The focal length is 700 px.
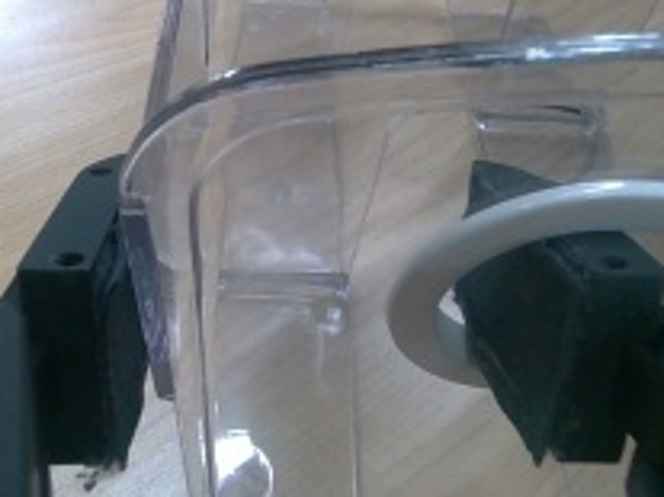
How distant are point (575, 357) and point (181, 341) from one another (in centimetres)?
5.1

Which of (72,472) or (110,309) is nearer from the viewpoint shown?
(110,309)

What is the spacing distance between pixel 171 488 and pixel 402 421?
0.211 feet

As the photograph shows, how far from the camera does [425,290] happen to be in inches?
3.72

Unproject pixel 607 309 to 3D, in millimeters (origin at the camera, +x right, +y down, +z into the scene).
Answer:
(30, 7, 79)

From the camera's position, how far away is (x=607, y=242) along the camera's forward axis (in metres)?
0.084

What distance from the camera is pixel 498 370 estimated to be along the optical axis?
0.099m

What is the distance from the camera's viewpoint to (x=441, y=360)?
4.07 inches

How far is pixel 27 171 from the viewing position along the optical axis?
23.8cm

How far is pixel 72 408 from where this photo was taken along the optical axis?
0.081 meters

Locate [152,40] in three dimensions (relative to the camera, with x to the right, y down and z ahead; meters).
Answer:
(-0.078, -0.090, 0.291)

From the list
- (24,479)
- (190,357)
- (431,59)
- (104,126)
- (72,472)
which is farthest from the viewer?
(104,126)

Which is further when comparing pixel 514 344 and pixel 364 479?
pixel 364 479

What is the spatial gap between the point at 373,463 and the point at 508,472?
0.036 m

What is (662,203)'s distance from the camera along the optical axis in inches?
3.29

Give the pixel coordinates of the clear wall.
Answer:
(277, 158)

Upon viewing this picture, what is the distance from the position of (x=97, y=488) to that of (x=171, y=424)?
0.081 feet

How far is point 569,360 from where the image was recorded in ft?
0.271
